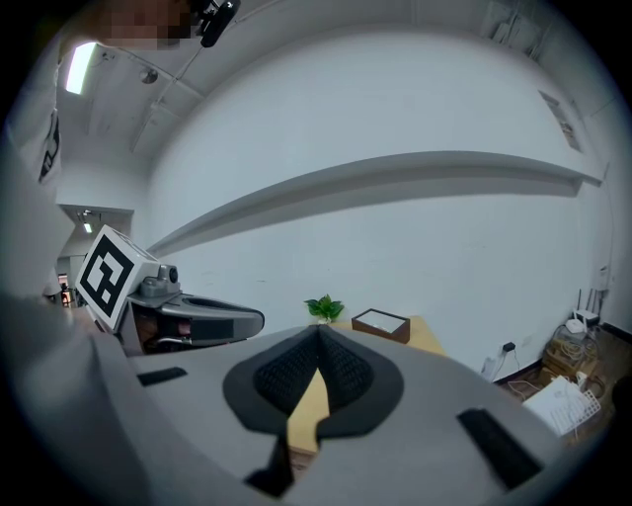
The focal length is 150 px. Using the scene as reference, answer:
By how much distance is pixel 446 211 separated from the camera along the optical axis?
611 mm

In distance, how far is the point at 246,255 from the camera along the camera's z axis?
100.7 centimetres

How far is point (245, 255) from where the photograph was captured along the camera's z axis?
1.01m

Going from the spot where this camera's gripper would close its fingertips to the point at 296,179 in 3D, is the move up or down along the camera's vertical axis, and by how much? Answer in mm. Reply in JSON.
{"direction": "up", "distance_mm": 424}

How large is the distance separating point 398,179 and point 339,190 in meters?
0.33

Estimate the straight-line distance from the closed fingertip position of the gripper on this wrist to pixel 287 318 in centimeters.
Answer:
91.0

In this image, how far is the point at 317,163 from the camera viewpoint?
2.100 ft

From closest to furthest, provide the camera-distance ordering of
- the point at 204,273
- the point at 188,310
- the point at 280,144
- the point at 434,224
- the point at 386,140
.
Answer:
the point at 188,310 → the point at 386,140 → the point at 434,224 → the point at 280,144 → the point at 204,273

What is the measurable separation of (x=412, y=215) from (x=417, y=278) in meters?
0.32

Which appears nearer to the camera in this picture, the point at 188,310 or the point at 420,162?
the point at 188,310

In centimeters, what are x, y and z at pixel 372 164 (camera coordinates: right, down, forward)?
(25.5, -41.3, 61.3)

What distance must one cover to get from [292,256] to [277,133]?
2.400ft

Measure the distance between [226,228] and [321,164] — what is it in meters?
0.89

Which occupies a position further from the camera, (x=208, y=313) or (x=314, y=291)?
(x=314, y=291)

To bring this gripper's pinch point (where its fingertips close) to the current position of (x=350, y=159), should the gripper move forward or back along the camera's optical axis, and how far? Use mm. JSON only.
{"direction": "forward", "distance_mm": 486}

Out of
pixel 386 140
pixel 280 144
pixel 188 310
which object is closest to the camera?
pixel 188 310

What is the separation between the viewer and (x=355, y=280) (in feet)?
2.54

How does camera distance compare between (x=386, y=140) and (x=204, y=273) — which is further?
(x=204, y=273)

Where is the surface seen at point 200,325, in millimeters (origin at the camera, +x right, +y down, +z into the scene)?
(-105, 65, 106)

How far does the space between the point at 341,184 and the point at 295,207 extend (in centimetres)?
29.8

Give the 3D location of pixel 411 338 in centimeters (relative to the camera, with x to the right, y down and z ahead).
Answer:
(38.7, 35.5, 51.0)

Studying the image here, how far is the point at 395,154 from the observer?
531mm

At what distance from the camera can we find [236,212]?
3.391 feet

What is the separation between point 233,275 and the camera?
106.0 cm

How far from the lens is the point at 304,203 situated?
85.2 cm

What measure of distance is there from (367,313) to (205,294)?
4.670 feet

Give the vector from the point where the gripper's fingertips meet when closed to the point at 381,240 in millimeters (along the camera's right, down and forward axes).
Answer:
(331, -117, 619)
